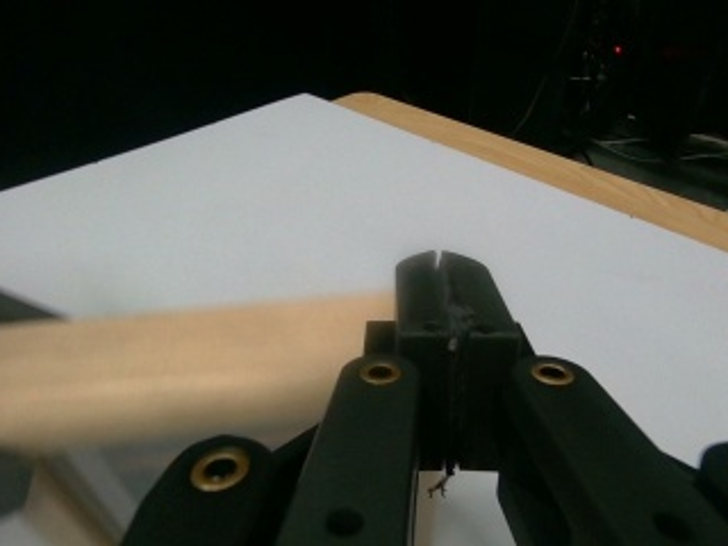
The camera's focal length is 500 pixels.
For this image, is point (695,149) less than 100 centimetres away from the camera?
[a] No
[b] Yes
Answer: a
Need to know if point (522,158) is further from the camera than point (240,189).
[a] No
[b] Yes
Answer: b
Which one is more in the foreground, point (644,251) or point (171,142)?
[a] point (644,251)
[b] point (171,142)
Answer: a
What depth would a depth sensor at the camera report for point (98,515)?
[a] 14.1 centimetres
[b] 9.6 centimetres
Answer: a
How far is point (208,226) from where the picture was taken?
[a] 82.8 centimetres
[b] 38.2 centimetres
[c] 179.4 centimetres
Answer: b
Please give distance of point (522,158) from point (98,515).
[a] 11.3 centimetres
[b] 22.9 centimetres
[c] 46.7 centimetres
Answer: c
